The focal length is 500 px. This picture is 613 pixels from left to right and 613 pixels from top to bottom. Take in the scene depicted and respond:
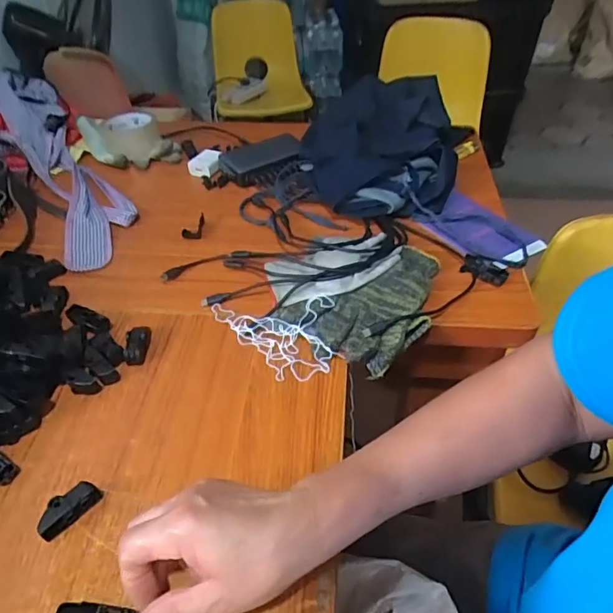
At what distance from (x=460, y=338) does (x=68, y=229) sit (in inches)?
19.73

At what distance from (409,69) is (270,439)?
4.677 feet

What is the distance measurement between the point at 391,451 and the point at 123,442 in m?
0.233

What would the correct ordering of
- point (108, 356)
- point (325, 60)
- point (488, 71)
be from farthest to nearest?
point (325, 60)
point (488, 71)
point (108, 356)

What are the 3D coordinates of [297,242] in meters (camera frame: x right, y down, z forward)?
(-0.011, -0.077, 0.593)

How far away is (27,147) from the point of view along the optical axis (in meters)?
0.758

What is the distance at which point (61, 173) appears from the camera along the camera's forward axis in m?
0.761

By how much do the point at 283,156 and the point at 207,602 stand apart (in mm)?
618

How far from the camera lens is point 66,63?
1251 mm

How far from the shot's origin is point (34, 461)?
416 millimetres

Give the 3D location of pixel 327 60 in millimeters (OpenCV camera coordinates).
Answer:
(115, -1318, 2659)

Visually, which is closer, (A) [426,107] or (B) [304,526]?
(B) [304,526]

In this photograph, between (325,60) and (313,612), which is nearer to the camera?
(313,612)

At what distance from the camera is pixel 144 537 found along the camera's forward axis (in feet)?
0.980

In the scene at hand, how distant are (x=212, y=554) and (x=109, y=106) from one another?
1467mm

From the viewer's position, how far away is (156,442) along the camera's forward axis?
1.390 feet

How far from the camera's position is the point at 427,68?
1574 mm

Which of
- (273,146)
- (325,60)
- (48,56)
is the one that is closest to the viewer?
(273,146)

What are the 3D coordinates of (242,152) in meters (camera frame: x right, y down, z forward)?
(-0.100, -0.241, 0.777)

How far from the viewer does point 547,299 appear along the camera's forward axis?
725 millimetres

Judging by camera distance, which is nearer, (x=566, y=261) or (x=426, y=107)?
(x=566, y=261)

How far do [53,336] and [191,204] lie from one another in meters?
0.289

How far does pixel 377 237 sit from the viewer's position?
605mm
